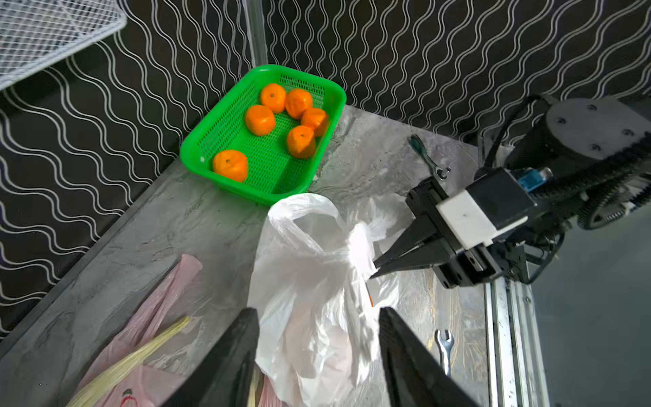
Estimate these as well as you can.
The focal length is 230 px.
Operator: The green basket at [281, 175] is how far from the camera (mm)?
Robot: 544 millimeters.
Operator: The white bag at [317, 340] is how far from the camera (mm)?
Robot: 205 millimeters.
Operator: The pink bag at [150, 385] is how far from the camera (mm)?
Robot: 330 millimeters.
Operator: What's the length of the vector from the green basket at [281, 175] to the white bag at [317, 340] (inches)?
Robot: Roughly 15.2 inches.
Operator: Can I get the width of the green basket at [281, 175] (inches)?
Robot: Probably around 10.6 inches.
